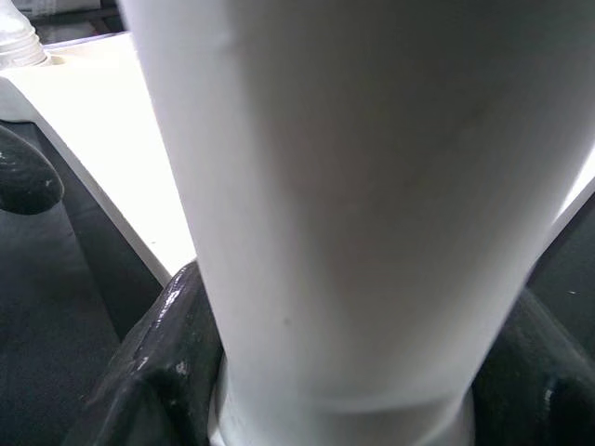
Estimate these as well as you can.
What distance separates the point at (192,337) from the camera? Answer: Looks like 6.1 centimetres.
Estimate depth: the point at (168,309). Answer: I'd say 6.5 centimetres.
depth of the point at (308,123) Answer: Somewhere near 4.5 centimetres.
